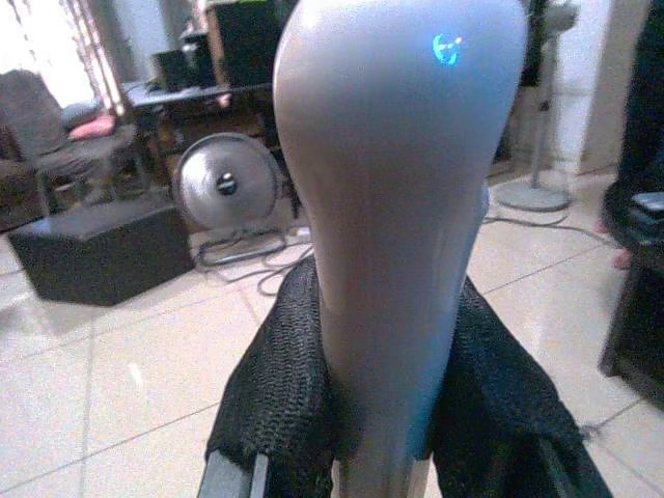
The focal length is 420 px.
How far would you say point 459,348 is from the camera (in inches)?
2.57

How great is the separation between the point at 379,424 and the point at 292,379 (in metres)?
0.017

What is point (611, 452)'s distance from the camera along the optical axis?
88.0cm

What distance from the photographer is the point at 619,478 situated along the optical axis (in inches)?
32.98

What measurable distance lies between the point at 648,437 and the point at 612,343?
20.2 cm

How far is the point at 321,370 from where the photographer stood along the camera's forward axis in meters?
0.061

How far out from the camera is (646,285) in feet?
2.956

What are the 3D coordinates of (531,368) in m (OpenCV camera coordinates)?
(0.029, 0.018, 0.063)

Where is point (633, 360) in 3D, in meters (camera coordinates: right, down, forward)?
(0.686, 0.257, 0.977)

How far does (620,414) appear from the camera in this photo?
954 mm

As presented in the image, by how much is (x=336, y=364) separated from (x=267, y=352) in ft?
0.034

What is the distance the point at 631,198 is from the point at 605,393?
1.523 ft

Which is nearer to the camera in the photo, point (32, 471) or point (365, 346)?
point (365, 346)

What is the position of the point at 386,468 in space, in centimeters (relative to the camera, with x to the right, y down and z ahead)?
(0.8, 3.7, 7.1)

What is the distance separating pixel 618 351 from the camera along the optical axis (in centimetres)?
99.8

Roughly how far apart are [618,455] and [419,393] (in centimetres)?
107.0

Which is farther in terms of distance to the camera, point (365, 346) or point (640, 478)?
point (640, 478)

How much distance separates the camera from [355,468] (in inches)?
2.85

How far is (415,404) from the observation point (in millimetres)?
63

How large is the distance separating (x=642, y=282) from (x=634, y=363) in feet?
0.682
